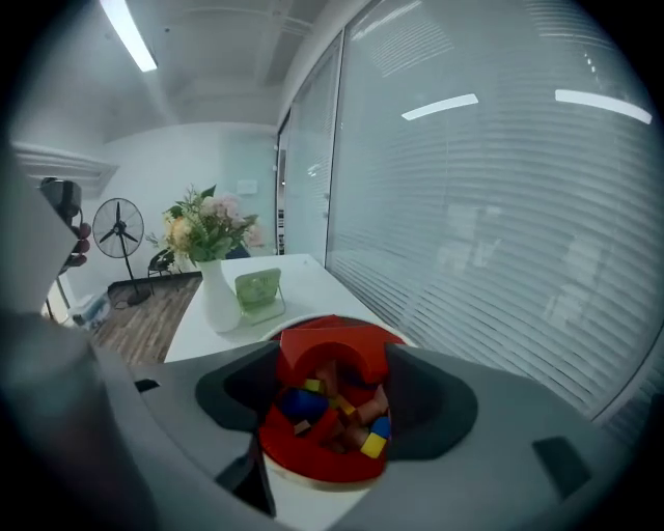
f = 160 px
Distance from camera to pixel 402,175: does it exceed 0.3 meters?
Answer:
yes
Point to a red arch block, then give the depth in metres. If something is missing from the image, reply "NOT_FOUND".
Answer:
333,348, 0.090 meters
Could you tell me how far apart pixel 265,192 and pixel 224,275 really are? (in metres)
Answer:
2.073 meters
